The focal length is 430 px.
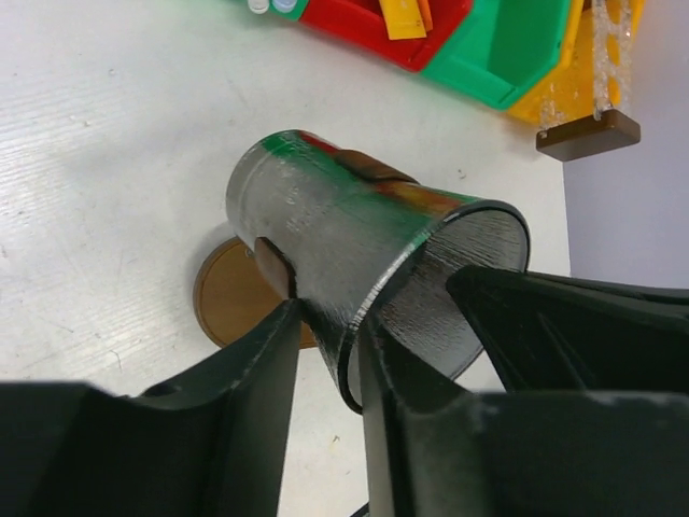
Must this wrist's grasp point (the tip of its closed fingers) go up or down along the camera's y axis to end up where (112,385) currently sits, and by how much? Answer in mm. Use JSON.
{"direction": "down", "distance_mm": 75}

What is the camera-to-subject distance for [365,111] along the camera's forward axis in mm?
389

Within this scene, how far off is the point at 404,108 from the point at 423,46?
0.214ft

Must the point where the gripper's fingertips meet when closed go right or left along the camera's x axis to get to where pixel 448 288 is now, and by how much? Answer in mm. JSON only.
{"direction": "right", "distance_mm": 48}

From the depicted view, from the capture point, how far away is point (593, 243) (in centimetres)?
61.4

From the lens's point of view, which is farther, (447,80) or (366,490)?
(366,490)

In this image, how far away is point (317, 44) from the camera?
0.353 metres

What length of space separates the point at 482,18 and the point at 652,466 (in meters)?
0.503

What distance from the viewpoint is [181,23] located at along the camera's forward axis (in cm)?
29.9

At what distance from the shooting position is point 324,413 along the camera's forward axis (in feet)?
1.405

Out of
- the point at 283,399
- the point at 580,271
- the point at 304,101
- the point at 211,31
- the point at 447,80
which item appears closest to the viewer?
the point at 283,399

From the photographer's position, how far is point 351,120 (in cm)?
38.4

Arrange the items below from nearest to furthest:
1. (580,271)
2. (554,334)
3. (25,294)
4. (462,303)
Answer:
1. (554,334)
2. (462,303)
3. (25,294)
4. (580,271)

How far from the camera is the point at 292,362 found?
0.129 meters

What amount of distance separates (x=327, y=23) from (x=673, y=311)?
0.977 ft

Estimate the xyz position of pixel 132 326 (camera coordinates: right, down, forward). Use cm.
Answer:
(-15.9, 4.8, 31.9)

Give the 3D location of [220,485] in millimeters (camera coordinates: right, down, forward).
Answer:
(-18, 34, 63)

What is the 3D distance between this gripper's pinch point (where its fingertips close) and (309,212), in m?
0.037

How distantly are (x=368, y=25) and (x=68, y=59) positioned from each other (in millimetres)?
212

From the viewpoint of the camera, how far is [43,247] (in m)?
0.280

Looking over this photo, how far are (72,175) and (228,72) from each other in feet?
0.439

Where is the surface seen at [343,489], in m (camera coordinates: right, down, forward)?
(0.002, 0.249, 0.462)

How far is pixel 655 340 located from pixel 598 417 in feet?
0.375

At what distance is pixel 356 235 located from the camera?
0.133 m

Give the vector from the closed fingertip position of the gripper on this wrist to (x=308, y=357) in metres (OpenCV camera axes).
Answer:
(-0.027, 0.073, 0.256)

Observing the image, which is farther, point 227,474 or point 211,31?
point 211,31
